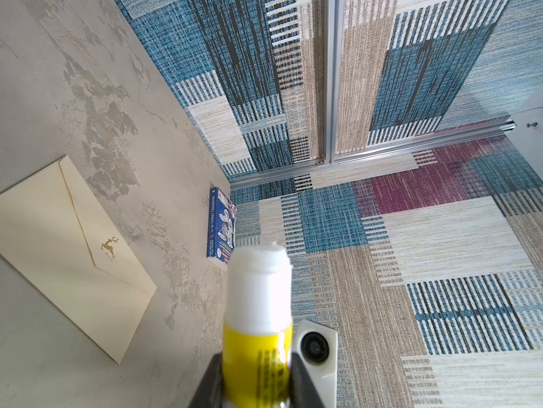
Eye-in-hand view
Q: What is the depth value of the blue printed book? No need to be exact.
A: 68cm
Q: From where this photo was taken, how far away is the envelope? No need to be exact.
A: 24cm
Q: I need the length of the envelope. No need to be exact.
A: 22cm
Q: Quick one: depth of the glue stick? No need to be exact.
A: 8cm
